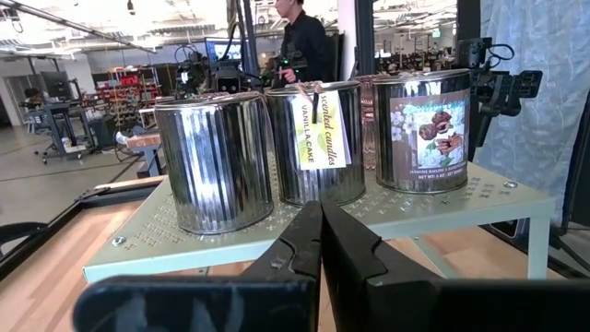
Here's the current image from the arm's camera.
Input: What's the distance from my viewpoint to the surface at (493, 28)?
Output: about 2587mm
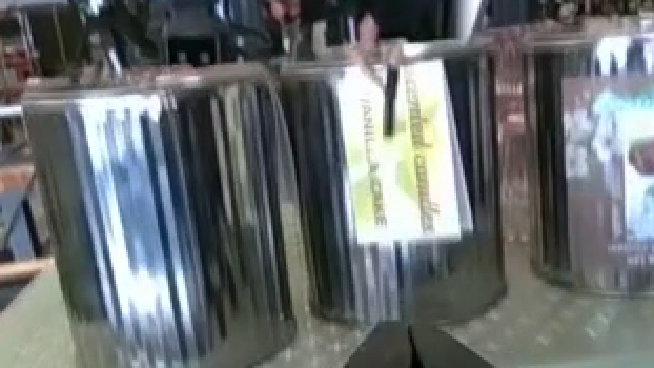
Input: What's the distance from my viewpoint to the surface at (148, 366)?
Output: about 216mm
